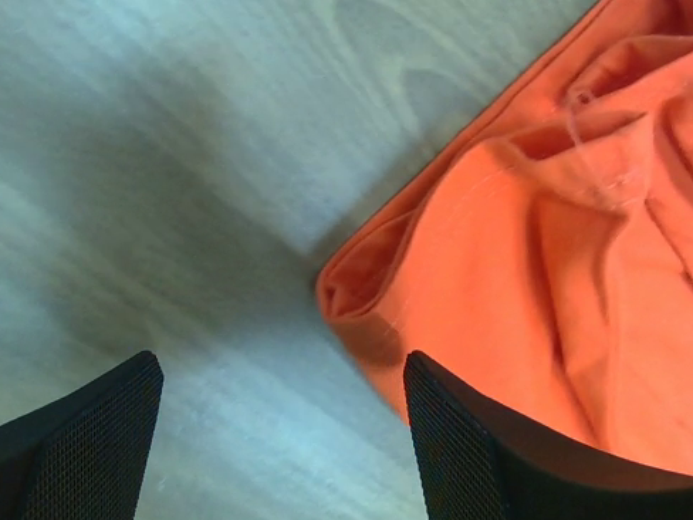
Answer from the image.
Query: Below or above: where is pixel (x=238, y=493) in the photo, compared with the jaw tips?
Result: Pixel (x=238, y=493) appears below the jaw tips in the photo.
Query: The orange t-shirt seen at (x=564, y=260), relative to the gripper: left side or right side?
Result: Pretty sure it's right.
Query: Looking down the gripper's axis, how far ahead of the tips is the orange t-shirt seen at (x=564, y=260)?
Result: That'd be 3.2 centimeters.
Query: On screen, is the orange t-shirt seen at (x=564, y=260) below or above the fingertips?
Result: In the picture, the orange t-shirt seen at (x=564, y=260) is above the fingertips.
